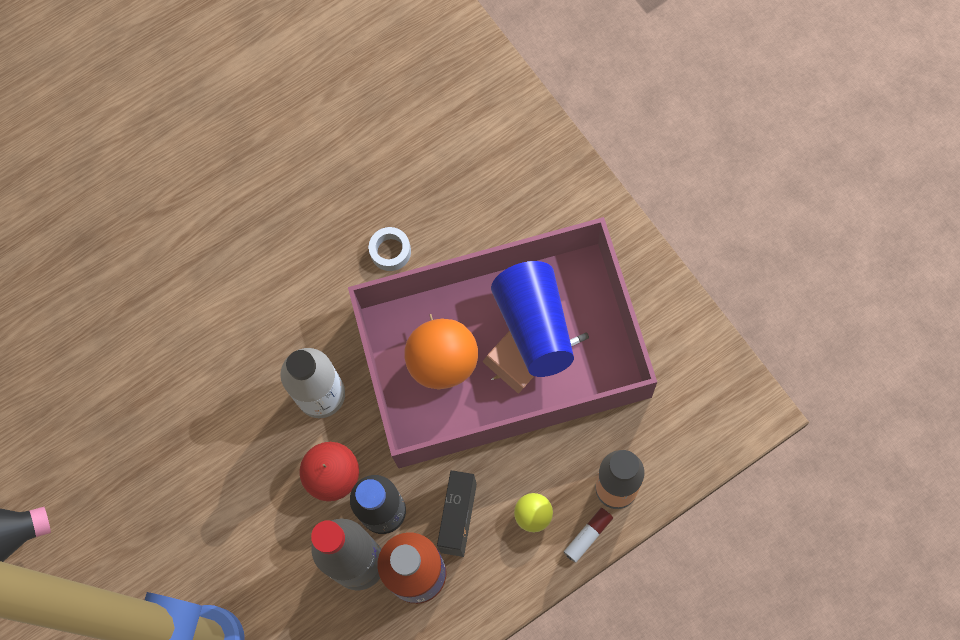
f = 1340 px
Which sits in front relative to the camera, point (622, 477) or point (347, 74)? -> point (622, 477)
How far is point (392, 518) from where the picture was taken in m? -> 1.44 metres
quick check: the bottle at (346, 553) or point (687, 523) closer to cam? -> the bottle at (346, 553)
Distance of point (949, 59) from the lens in m? -> 2.67 metres
Tell me the distance between the camera and point (492, 429). Answer in m. -> 1.46 metres
Could you estimate how far point (73, 304) is from the camera in m? -> 1.60 metres
Estimate how far point (622, 477) lies from the bottle at (346, 553) in the physical scene. Answer in m. -> 0.29 metres
